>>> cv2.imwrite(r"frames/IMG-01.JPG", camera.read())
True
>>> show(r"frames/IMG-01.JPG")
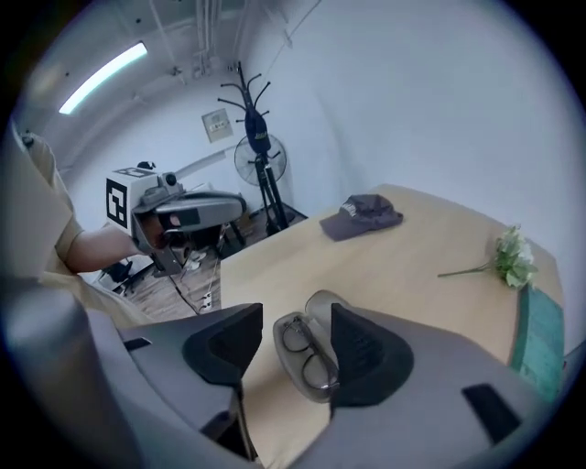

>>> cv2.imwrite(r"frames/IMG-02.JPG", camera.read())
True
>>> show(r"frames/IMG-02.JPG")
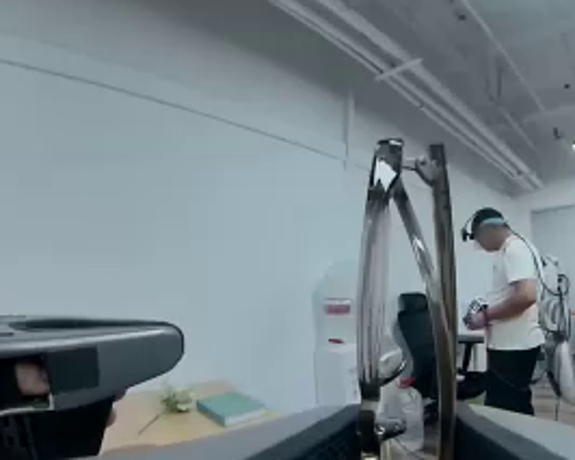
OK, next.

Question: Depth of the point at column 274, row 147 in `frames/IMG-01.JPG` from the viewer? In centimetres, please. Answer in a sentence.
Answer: I'd estimate 172.2 cm.

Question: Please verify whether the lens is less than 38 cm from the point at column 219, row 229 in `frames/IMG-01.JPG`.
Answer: yes

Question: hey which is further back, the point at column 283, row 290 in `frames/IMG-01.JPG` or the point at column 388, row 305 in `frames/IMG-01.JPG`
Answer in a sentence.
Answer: The point at column 283, row 290 in `frames/IMG-01.JPG` is farther.

